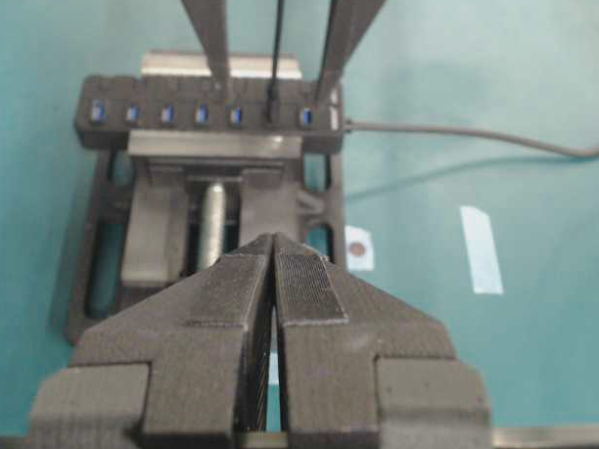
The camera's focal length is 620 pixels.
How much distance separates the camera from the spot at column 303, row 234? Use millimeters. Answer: 373 mm
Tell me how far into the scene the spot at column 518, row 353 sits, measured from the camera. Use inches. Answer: 13.9 in
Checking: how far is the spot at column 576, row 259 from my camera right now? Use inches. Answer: 15.2 in
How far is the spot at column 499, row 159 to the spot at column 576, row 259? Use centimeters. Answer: 8.2 cm
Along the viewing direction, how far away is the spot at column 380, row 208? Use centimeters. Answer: 39.5 cm
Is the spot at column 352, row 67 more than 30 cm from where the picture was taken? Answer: Yes
